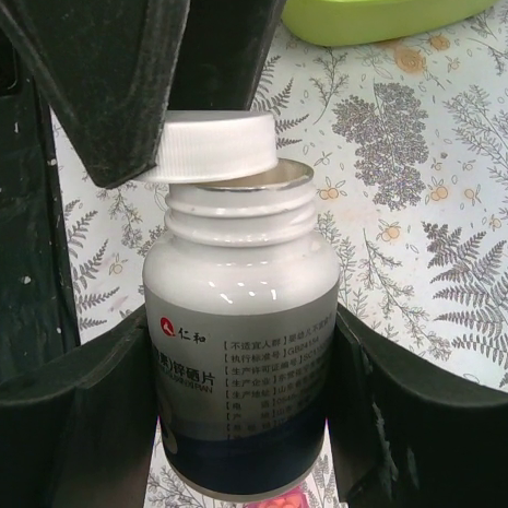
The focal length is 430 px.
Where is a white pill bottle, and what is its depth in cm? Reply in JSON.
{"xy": [241, 275], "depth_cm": 9.3}
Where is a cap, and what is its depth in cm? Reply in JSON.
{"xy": [208, 146], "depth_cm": 8.6}
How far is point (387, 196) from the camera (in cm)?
37.3
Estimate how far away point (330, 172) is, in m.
0.380
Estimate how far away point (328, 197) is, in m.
0.372
